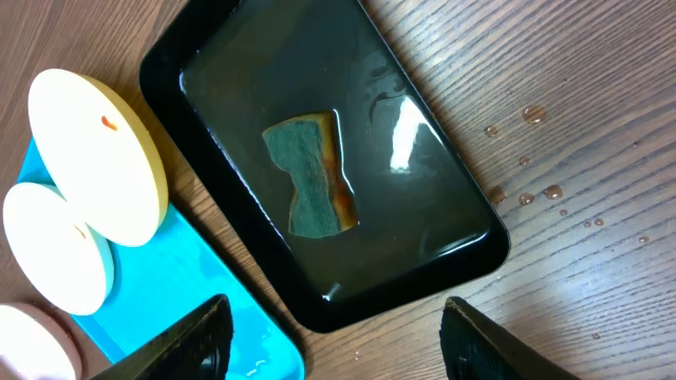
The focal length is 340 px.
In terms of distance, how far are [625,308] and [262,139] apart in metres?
0.30

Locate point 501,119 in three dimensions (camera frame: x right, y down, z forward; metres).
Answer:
(0.111, -0.046, 0.227)

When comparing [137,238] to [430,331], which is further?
[137,238]

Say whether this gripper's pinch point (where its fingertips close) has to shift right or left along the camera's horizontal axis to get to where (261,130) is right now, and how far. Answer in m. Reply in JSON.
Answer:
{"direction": "left", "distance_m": 0.063}

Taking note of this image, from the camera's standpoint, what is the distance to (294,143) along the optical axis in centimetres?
25.8

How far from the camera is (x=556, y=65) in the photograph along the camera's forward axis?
0.681ft

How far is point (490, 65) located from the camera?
220 mm

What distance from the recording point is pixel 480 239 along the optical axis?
25.3 cm

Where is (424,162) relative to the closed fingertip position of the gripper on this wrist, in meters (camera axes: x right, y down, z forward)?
(0.066, -0.054, 0.157)

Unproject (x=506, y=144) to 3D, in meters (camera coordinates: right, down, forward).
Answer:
(0.116, -0.030, 0.230)

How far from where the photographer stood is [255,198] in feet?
1.05

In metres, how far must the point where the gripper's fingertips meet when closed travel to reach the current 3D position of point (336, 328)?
0.21

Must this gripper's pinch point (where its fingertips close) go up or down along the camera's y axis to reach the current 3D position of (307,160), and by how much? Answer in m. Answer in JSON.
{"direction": "up", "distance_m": 0.056}

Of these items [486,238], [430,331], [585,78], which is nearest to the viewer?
[585,78]

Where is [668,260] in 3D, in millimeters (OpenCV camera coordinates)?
(211, 45, 215)

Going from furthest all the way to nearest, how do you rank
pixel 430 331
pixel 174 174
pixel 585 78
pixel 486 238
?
pixel 174 174, pixel 430 331, pixel 486 238, pixel 585 78

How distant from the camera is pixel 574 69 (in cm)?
20.5

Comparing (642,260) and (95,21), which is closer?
(642,260)

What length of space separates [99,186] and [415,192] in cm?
34.1

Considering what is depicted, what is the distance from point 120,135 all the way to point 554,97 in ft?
1.22

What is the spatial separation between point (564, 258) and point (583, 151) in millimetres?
76

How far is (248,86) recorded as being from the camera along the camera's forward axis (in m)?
0.29

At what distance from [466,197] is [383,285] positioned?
10.4 cm

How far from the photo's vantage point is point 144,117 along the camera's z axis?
13.59 inches

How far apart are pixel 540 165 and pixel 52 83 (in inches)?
16.72

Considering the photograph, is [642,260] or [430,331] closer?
[642,260]

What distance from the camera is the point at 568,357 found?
25.7 centimetres
